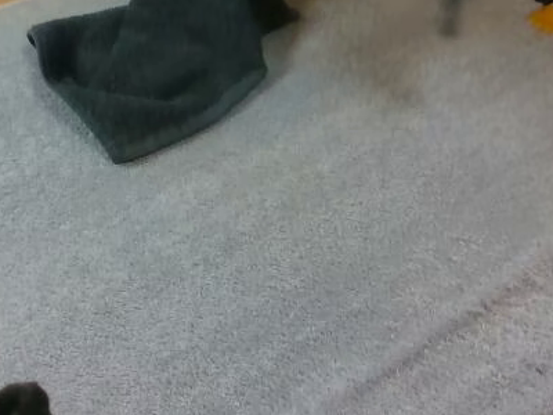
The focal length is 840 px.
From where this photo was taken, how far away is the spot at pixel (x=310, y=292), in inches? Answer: 18.9 in.
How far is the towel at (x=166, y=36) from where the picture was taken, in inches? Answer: 23.8 in.
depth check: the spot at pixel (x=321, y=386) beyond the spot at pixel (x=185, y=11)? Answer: No.
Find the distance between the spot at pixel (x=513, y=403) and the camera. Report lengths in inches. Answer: 17.3 in.
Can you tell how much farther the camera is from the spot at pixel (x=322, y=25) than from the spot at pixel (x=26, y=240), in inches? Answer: 7.4 in.
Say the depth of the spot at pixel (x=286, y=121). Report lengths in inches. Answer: 23.1 in.
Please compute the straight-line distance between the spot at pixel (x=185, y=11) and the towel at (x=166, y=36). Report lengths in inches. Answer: 1.0 in.
